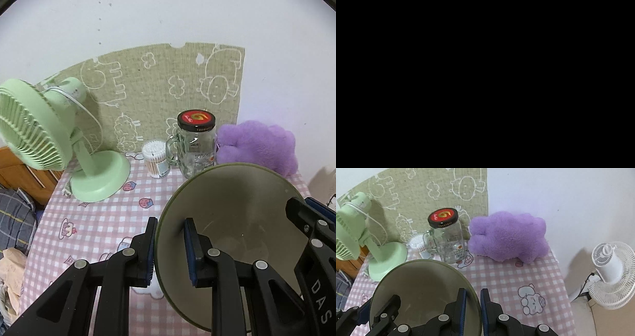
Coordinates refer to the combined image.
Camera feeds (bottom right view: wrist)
The fluffy purple plush cushion near (507, 237) is roughly 0.126 m across.
The depth of the fluffy purple plush cushion near (507, 237) is 0.311 m.
